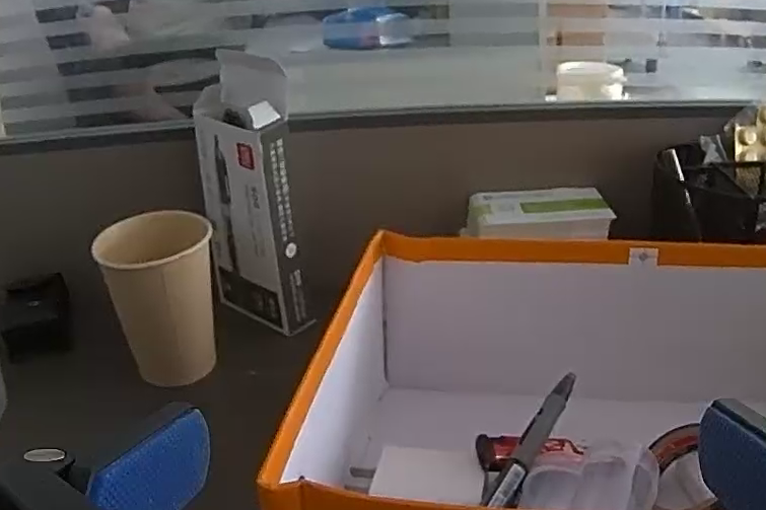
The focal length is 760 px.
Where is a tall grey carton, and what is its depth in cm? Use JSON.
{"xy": [253, 205], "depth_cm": 46.2}
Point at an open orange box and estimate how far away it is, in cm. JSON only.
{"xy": [344, 347], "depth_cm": 33.9}
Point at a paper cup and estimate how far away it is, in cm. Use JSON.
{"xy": [158, 296], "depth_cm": 41.1}
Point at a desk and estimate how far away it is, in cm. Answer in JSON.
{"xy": [242, 397], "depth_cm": 43.6}
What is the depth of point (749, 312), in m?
0.390
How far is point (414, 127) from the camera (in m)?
0.521
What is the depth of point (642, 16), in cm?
51.4
